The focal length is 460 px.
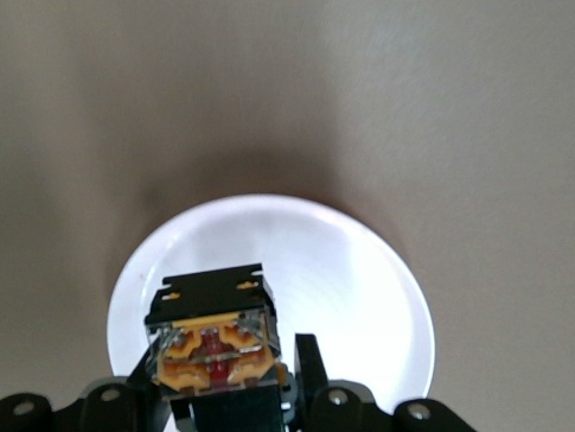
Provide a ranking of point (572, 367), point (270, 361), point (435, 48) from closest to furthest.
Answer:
point (270, 361), point (435, 48), point (572, 367)

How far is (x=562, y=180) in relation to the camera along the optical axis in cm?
24.8

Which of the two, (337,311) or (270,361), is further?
(337,311)

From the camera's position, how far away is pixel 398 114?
0.796ft

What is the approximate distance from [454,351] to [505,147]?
12.3 cm

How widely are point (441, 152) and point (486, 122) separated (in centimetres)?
2.7

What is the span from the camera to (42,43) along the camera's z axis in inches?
9.50

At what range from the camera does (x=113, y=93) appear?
247 mm

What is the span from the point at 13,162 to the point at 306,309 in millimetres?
193

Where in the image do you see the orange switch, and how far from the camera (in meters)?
(213, 345), 0.129 meters

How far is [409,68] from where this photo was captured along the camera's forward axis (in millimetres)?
236

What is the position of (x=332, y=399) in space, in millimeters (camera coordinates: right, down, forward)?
(11, 46, 118)

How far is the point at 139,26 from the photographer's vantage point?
0.24m

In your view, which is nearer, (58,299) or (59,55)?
(59,55)

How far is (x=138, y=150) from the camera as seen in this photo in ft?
0.84

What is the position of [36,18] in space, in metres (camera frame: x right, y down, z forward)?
(-0.137, -0.108, 0.238)

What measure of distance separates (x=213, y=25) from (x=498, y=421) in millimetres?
288

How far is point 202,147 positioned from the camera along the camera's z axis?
25.3cm
